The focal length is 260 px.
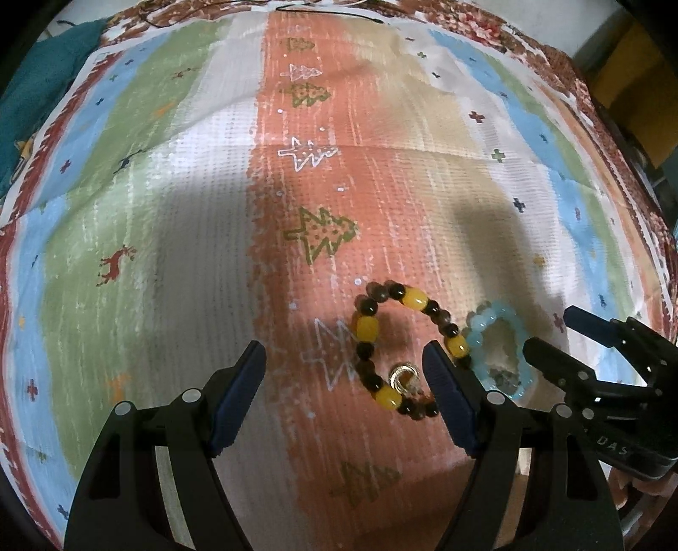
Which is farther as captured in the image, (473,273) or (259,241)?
(473,273)

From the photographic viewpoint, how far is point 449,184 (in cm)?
18.7

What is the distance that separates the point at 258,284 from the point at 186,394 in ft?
0.257

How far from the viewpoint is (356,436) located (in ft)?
0.401

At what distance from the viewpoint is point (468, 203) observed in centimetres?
18.5

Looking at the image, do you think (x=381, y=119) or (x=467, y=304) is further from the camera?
(x=381, y=119)

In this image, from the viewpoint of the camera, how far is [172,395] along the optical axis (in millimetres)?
109

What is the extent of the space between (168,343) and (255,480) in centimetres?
8.9

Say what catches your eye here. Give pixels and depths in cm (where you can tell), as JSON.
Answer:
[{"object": "small gold charm", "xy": [402, 377], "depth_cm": 13.8}, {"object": "pale blue bead bracelet", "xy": [476, 334]}, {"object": "teal cloth", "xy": [34, 97]}]

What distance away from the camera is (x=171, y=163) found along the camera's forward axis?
0.143m

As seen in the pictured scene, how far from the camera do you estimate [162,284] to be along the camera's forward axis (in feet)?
0.415

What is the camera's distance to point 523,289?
0.564 ft

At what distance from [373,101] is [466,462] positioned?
0.300 metres

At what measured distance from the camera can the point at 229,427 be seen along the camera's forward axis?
0.069 meters

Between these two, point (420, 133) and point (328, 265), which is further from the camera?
point (420, 133)

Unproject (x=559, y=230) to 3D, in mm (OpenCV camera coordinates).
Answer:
(230, -53, 203)

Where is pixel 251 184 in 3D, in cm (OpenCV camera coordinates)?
(-6.0, -6.3, 15.6)

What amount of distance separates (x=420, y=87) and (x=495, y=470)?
32.7cm
